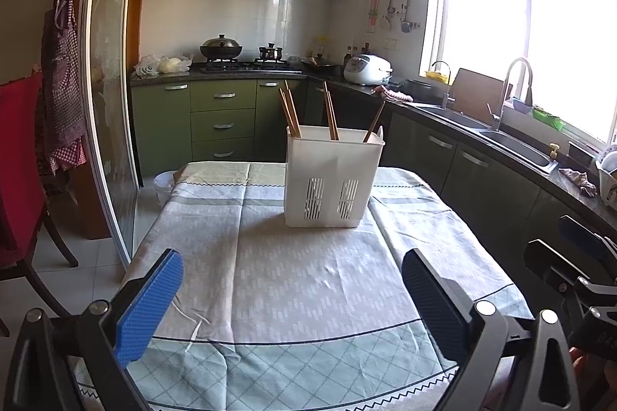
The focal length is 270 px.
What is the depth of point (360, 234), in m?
0.432
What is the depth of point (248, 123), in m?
1.894
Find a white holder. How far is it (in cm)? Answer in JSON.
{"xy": [333, 178], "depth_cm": 39.8}
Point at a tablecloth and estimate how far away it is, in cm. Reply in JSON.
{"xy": [294, 284], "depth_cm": 33.3}
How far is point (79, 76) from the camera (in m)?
0.592
